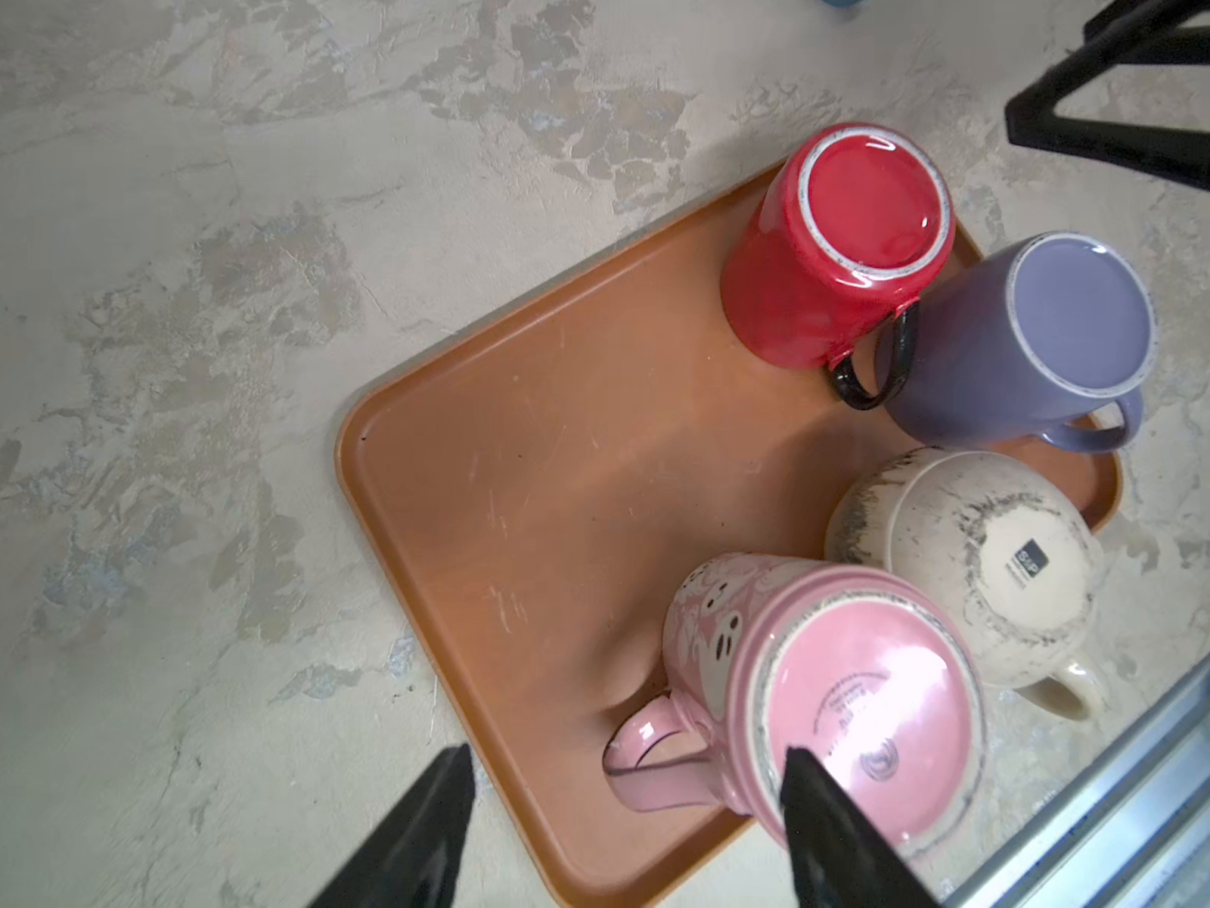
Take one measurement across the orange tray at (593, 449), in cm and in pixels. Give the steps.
Physical size ≈ 28.0 cm
Edges: (440, 676), (904, 434)
Apparent size = √((904 - 440)² + (676 - 434)²) = 523 px
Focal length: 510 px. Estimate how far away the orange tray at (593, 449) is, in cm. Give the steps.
Depth = focal length · physical size / apparent size = 510 · 28.0 / 523 = 27.3 cm
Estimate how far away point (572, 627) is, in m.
0.262
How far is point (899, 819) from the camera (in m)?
0.152
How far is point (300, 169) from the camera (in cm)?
29.4
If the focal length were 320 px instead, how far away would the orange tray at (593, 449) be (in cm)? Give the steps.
Depth = focal length · physical size / apparent size = 320 · 28.0 / 523 = 17.1 cm
